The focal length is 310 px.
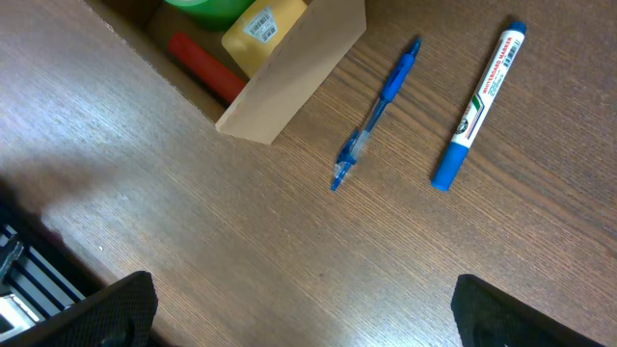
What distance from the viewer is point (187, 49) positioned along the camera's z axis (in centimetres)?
26.9

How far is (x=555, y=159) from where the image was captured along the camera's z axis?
0.241m

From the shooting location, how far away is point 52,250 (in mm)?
349

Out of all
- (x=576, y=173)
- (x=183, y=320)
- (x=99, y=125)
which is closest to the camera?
(x=576, y=173)

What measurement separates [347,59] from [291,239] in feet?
0.558

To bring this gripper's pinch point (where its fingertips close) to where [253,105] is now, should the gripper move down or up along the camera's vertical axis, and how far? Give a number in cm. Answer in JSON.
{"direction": "up", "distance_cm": 7.9}

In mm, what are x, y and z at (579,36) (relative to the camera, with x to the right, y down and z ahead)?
(210, -104, 237)

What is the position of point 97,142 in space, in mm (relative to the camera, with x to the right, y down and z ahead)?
(-227, -33, 338)

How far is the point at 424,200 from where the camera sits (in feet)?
0.862

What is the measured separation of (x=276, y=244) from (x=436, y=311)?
0.149 metres

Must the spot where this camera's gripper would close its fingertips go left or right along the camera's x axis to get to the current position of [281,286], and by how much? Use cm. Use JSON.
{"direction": "left", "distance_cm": 2.2}

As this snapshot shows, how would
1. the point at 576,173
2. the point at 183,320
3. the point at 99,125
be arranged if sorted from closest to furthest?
the point at 576,173 → the point at 183,320 → the point at 99,125

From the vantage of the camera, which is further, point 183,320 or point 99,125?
point 99,125

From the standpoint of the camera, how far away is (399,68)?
258 millimetres

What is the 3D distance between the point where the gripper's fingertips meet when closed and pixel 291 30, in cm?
14.7

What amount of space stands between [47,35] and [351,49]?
346mm

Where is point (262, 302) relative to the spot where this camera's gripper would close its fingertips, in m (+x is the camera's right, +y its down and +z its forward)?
(-0.041, 0.088, 0.201)

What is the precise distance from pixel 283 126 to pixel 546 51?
0.719 feet

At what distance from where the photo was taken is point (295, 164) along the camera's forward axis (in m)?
0.288

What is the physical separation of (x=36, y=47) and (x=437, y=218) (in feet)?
1.536

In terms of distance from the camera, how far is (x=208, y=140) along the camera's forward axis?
1.010 ft

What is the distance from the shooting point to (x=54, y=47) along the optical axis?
0.351m

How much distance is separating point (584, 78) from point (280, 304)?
31.2 centimetres

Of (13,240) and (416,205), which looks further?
(13,240)

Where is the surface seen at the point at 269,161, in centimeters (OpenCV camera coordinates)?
(-3.4, -1.0, 29.4)

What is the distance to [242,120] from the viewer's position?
0.687 ft

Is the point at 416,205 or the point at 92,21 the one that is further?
the point at 92,21
